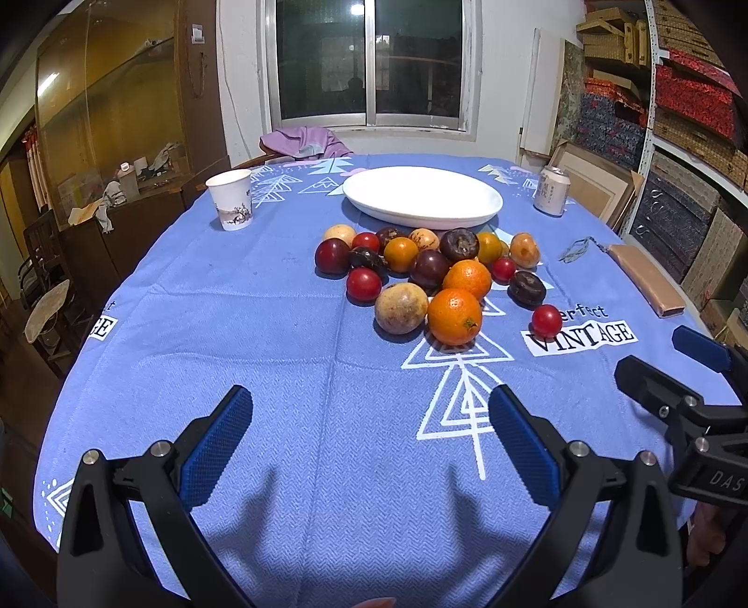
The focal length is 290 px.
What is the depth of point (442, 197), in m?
0.464
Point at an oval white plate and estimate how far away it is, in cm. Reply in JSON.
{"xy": [416, 197], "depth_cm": 46.2}
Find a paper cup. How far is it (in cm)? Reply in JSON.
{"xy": [229, 188], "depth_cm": 35.3}
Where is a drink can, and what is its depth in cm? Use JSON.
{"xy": [554, 182], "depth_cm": 41.3}
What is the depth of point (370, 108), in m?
1.303
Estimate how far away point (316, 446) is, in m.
0.168
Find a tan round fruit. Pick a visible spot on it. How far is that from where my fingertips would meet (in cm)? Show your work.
Where the fingertips would meet: at (368, 383), depth ≈ 13.1 cm
Tan round fruit: at (401, 307), depth ≈ 22.3 cm
Forward = object depth − fingertip depth = 22.3 − 13.1 = 9.2 cm
Right of the fingertips ≈ 2.5 cm
Down from the fingertips ≈ -3.6 cm
Total distance = √(forward² + right² + down²) = √(9.2² + 2.5² + (-3.6)²) = 10.2 cm
